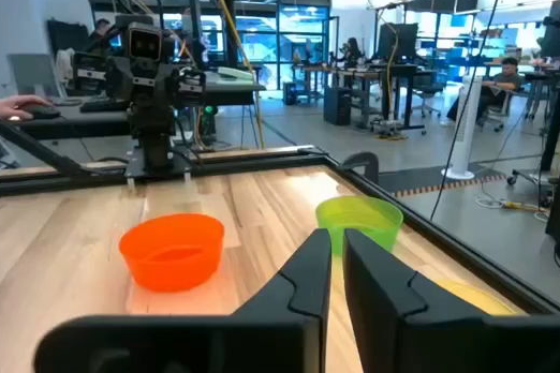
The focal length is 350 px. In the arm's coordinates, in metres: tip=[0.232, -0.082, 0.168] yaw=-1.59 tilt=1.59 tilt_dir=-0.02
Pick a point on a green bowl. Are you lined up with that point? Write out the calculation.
Green bowl: pixel (360, 212)
Spot straight below the gripper: below the picture
Gap right in the picture ≈ 0.071 m
Gap up in the picture ≈ 0.380 m
Picture right, in the arm's axes = (cos(yaw), sin(yaw)) = (cos(-1.59), sin(-1.59)) = (-0.019, -1.000)
Picture up, in the arm's axes = (-sin(yaw), cos(yaw)) = (1.000, -0.019)
Move = gap right * picture right + gap up * picture up = 0.071 * (-0.019, -1.000) + 0.380 * (1.000, -0.019) = (0.379, -0.078) m
Goal = tip + move = (0.232, -0.082) + (0.379, -0.078) = (0.611, -0.160) m
Length of the move = sqrt(0.379^2 + (-0.078)^2) = 0.387 m
Lined up (within 0.02 m)? 0.387 >= 0.02, so no
